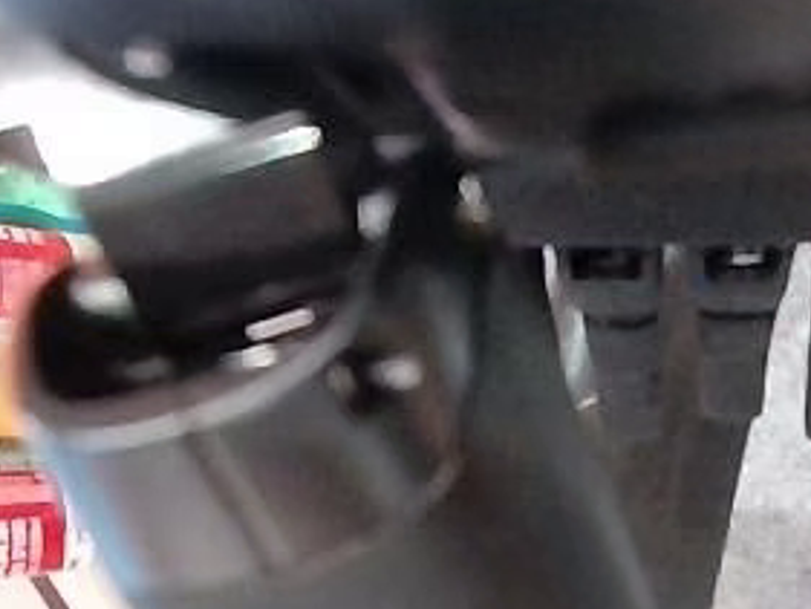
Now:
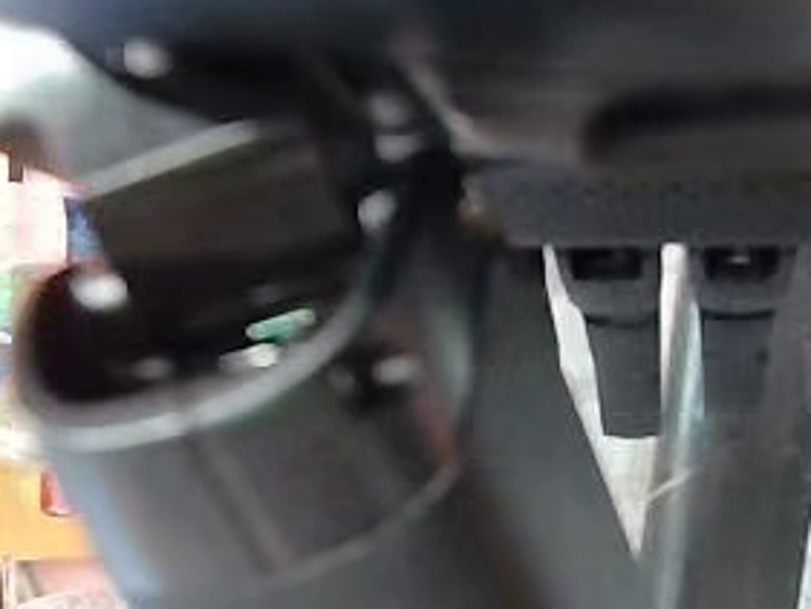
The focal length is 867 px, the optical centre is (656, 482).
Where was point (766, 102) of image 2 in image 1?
on the gripper
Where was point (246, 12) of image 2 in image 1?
on the gripper
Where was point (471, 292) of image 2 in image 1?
on the gripper
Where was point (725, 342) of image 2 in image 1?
on the gripper
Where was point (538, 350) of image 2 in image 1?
on the gripper
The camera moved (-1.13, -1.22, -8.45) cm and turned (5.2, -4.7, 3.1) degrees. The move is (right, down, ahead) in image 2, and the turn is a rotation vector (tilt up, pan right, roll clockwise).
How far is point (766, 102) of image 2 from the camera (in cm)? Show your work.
Same point in image 1: it moves with the camera, so can't triangulate
Estimated depth ≈ 5.1 cm
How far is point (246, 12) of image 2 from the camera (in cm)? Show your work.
Same point in image 1: it moves with the camera, so can't triangulate
Estimated depth ≈ 4.6 cm
